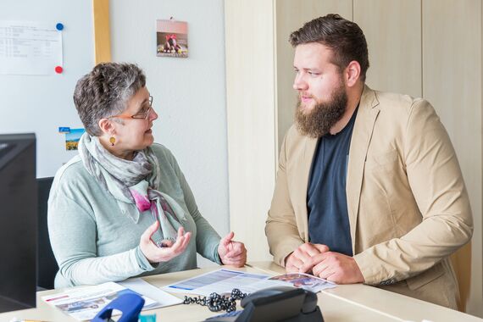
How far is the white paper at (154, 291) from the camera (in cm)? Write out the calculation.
Opposite edges: (117, 283), (182, 301)
Real size ≈ 18.3 cm
Apparent size = √((182 − 117)² + (301 − 283)²) = 67 px
Focal length ≈ 570 px
Depth = focal length × real size / apparent size = 570 × 18.3 / 67 = 155.7 cm
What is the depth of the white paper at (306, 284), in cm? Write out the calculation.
Opposite edges: (269, 278), (335, 285)
Real size ≈ 19.0 cm
Apparent size = √((335 − 269)² + (285 − 278)²) = 66 px
Depth = focal length × real size / apparent size = 570 × 19.0 / 66 = 164.1 cm
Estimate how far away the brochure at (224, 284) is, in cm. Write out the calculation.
Opposite edges: (169, 284), (268, 279)
Real size ≈ 28.1 cm
Apparent size = √((268 − 169)² + (284 − 279)²) = 99 px
Depth = focal length × real size / apparent size = 570 × 28.1 / 99 = 161.8 cm
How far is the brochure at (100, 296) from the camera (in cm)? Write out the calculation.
Opposite edges: (42, 297), (182, 300)
Real size ≈ 36.1 cm
Apparent size = √((182 − 42)² + (300 − 297)²) = 140 px
Depth = focal length × real size / apparent size = 570 × 36.1 / 140 = 147.0 cm
